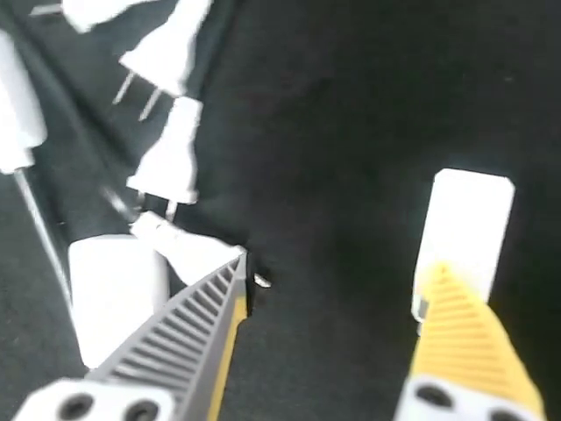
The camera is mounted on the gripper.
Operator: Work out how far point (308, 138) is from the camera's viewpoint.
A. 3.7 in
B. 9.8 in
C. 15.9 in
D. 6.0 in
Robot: D
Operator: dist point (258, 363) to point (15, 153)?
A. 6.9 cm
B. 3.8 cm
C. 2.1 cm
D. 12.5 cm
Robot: D
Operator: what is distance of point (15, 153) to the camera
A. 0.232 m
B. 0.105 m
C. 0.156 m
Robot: C
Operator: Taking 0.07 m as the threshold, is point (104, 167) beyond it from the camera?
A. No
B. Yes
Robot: B
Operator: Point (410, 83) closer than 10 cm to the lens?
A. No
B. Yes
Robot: A
